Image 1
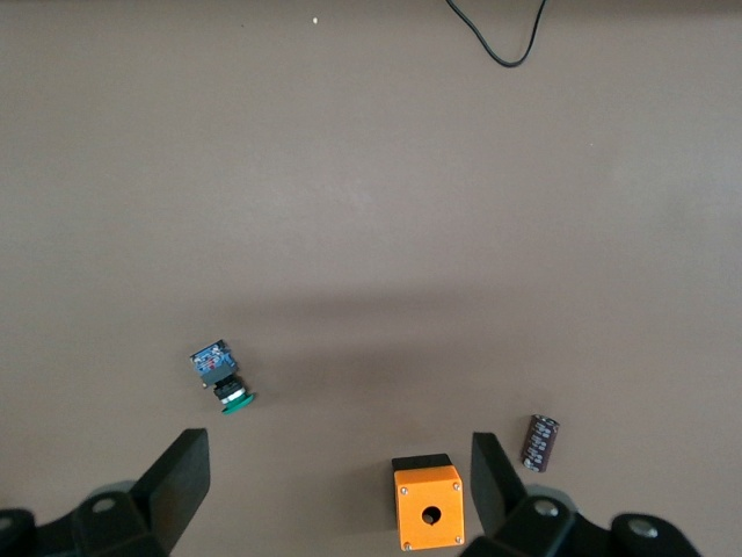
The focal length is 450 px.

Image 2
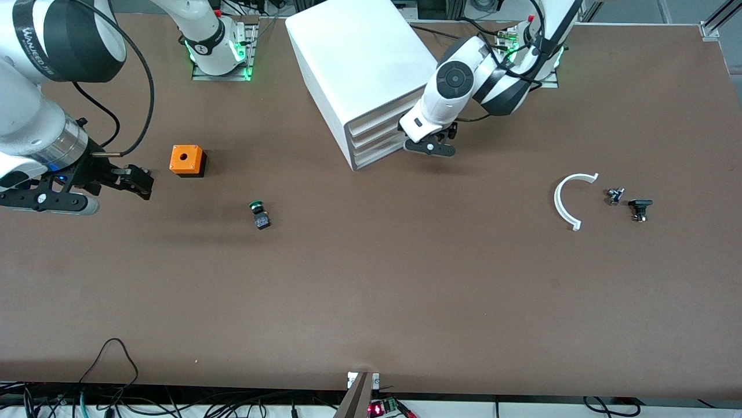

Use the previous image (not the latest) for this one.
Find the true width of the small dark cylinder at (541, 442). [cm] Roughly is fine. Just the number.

3

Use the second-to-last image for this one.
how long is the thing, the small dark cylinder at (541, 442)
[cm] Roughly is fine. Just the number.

7

